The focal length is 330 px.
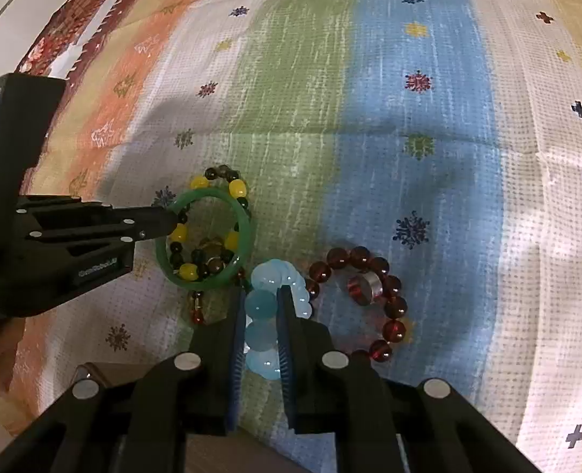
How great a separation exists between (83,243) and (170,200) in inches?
4.63

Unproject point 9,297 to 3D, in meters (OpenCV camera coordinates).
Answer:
(-0.113, 0.027, 0.096)

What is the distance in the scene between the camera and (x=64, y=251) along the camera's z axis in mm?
126

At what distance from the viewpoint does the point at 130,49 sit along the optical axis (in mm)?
359

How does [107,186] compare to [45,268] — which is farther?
[107,186]

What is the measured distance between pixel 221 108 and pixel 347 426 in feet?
0.88

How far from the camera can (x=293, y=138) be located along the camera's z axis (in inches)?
9.15

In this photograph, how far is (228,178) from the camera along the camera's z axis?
238 millimetres

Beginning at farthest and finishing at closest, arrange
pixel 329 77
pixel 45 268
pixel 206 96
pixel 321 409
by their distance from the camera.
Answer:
pixel 206 96 > pixel 329 77 > pixel 45 268 > pixel 321 409

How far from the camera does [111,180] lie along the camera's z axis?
0.28m

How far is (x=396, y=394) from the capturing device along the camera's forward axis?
73 millimetres

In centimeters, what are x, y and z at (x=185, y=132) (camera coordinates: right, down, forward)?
(-9.2, -9.1, 27.0)

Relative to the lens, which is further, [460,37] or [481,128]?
[460,37]

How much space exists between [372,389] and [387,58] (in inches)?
9.74

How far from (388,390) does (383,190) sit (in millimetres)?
152

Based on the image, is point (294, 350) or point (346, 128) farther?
point (346, 128)

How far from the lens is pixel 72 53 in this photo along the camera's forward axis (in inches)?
17.50

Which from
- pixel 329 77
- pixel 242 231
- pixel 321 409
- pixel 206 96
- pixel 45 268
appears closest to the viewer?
pixel 321 409

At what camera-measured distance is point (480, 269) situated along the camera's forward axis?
6.72 inches

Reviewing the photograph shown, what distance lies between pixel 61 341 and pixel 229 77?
0.29 metres

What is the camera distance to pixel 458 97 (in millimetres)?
204

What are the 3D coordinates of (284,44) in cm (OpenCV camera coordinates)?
(-0.3, -17.9, 27.1)

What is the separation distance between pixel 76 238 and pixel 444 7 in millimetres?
349
